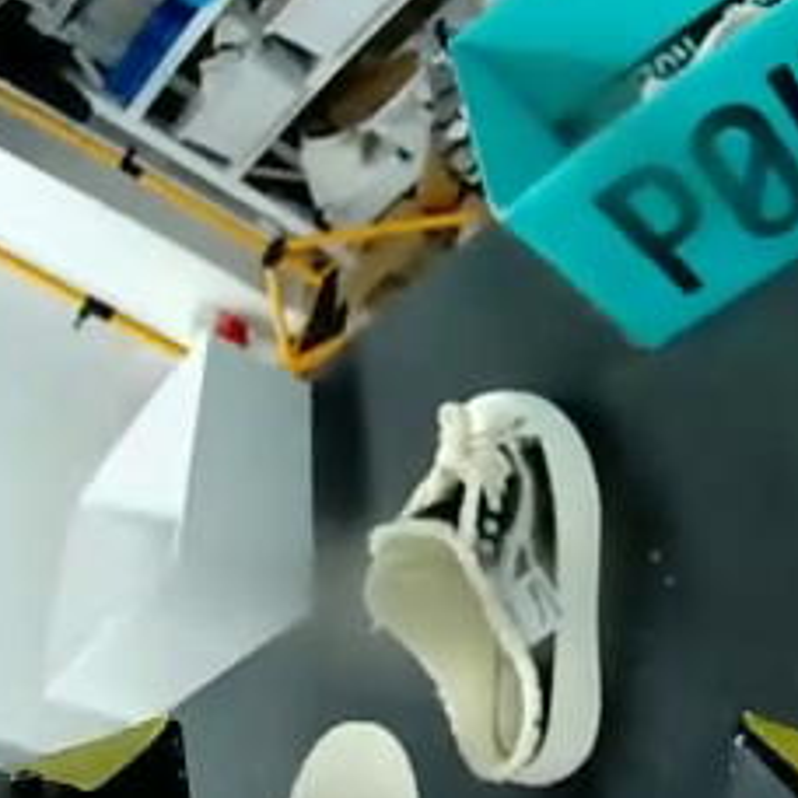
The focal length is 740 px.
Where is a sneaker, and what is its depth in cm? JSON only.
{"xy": [484, 572], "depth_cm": 38.2}
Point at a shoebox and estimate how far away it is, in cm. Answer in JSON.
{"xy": [673, 166], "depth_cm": 36.2}
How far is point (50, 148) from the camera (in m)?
1.952
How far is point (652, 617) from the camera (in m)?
0.405
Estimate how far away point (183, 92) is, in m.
2.255
